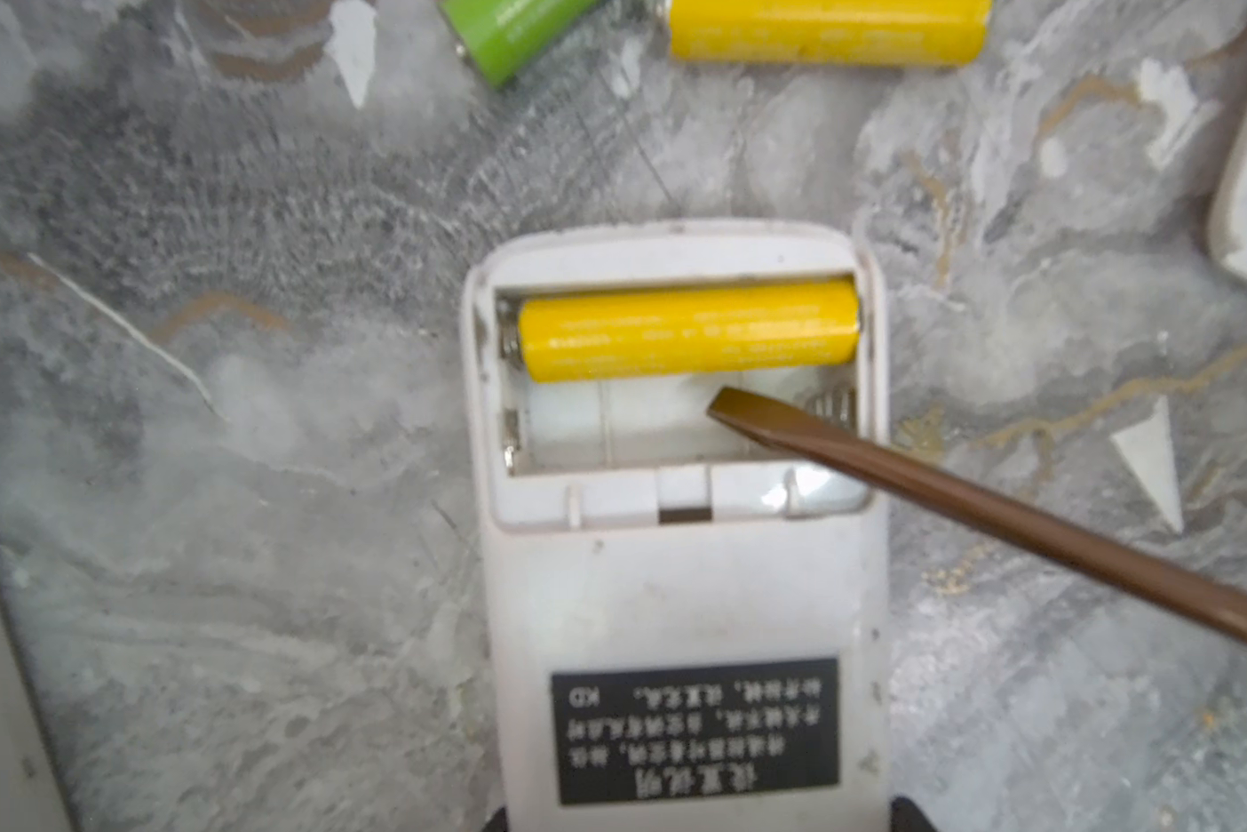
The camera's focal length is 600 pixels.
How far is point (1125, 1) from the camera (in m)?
0.087
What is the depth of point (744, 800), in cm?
7.8
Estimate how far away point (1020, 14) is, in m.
0.086
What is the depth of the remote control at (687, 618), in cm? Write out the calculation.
Physical size: about 5.1 cm
Edges: (488, 624), (887, 613)
Apparent size = sqrt((887 - 488)^2 + (624 - 613)^2) = 399 px
Distance = focal length * physical size / apparent size = 600 * 5.1 / 399 = 7.7 cm
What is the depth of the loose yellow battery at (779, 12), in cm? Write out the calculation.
Physical size: about 4.3 cm
Edges: (661, 9), (988, 18)
Apparent size = sqrt((988 - 661)^2 + (18 - 9)^2) = 327 px
Distance = focal length * physical size / apparent size = 600 * 4.3 / 327 = 7.9 cm
